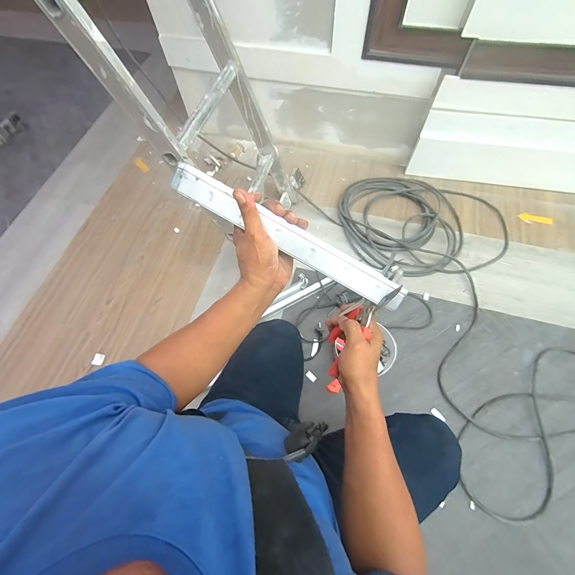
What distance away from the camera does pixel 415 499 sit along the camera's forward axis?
1.931ft

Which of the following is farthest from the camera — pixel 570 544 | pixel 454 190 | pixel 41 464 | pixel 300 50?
pixel 454 190

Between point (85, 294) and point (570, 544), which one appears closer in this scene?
point (570, 544)

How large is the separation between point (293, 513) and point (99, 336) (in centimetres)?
96.5

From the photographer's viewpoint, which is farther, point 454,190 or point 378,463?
point 454,190

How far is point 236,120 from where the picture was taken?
1.308 metres

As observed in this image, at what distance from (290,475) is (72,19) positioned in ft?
2.308

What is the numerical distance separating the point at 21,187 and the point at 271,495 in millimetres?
1661

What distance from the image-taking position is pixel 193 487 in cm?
23.8

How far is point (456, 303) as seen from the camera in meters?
0.982

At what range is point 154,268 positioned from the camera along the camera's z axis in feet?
3.616

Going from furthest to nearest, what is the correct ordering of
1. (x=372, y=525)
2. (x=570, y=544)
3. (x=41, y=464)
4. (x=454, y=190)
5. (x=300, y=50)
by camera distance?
1. (x=454, y=190)
2. (x=300, y=50)
3. (x=570, y=544)
4. (x=372, y=525)
5. (x=41, y=464)

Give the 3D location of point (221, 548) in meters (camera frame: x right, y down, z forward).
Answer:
(-0.045, 0.181, 0.203)

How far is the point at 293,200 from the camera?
1160mm

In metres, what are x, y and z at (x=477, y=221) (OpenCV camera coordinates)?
(0.741, -0.255, 1.138)

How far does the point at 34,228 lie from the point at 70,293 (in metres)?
0.375

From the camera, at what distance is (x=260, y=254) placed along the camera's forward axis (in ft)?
1.212

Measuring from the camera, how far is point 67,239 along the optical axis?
119.9 centimetres

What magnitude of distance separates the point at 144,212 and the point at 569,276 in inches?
64.36

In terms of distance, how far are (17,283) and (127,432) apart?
1.295 meters

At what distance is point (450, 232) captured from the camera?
107.2 cm

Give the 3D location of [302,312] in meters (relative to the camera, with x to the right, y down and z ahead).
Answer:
(0.051, 0.084, 0.980)

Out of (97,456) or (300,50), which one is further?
(300,50)
